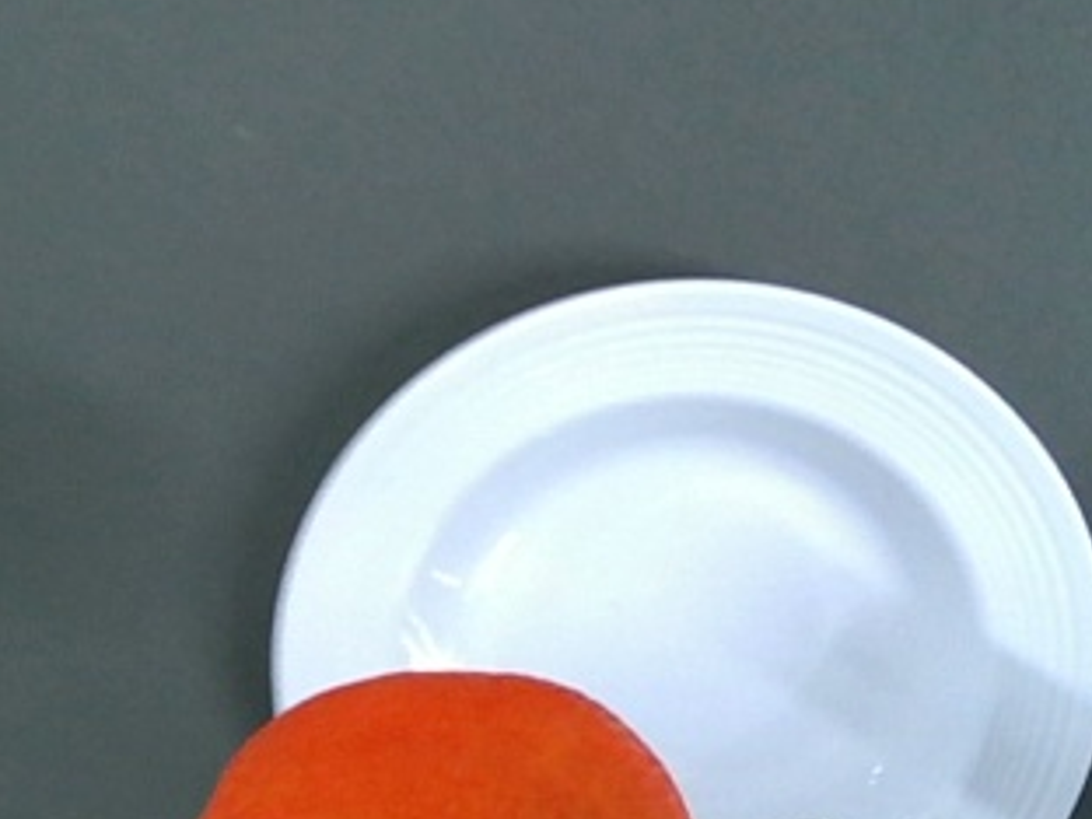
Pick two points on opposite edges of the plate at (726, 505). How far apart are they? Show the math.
Actual size ~ 21.2 cm
Opposite edges: (395, 396), (1070, 809)
Apparent size = sqrt((1070 - 395)**2 + (809 - 396)**2) = 791 px
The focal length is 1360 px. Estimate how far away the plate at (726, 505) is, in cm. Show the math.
Depth = focal length * actual size / apparent size = 1360 * 21.2 / 791 = 36.5 cm
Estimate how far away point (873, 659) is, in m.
0.37
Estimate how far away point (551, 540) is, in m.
0.36
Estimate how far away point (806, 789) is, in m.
0.38
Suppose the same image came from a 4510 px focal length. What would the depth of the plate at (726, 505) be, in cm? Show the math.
Depth = focal length * actual size / apparent size = 4510 * 21.2 / 791 = 120.9 cm
